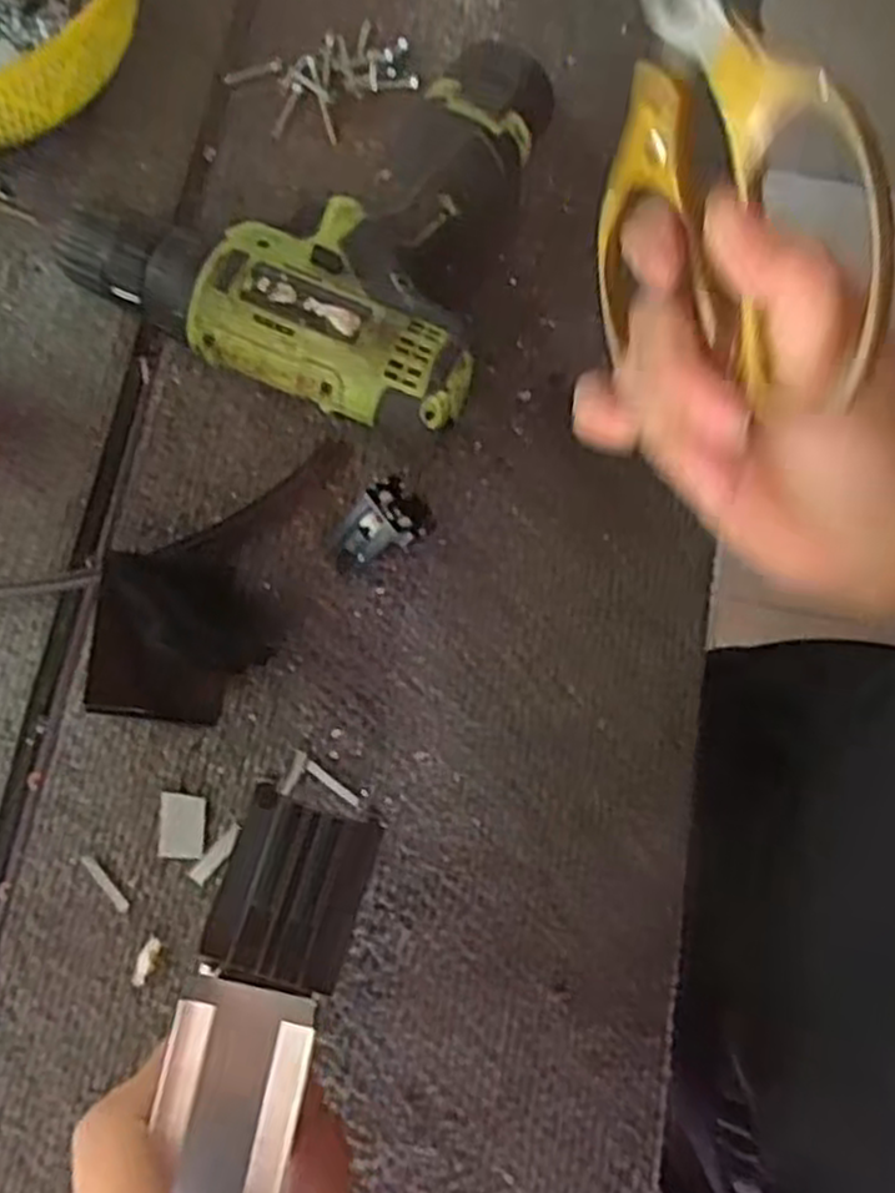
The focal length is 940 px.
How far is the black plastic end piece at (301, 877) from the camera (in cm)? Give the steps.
Edges: (318, 808), (259, 987)
Physical size ≈ 4.8 cm
Size in the image = √((318 − 259)² + (987 − 808)²) = 188 px
Depth = focal length × physical size ÷ size in the image = 940 × 4.8 ÷ 188 = 24.0 cm
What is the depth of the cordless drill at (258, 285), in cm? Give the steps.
Edges: (73, 282), (549, 78)
Physical size ≈ 23.1 cm
Size in the image = √((549 − 73)² + (282 − 78)²) = 518 px
Depth = focal length × physical size ÷ size in the image = 940 × 23.1 ÷ 518 = 41.9 cm
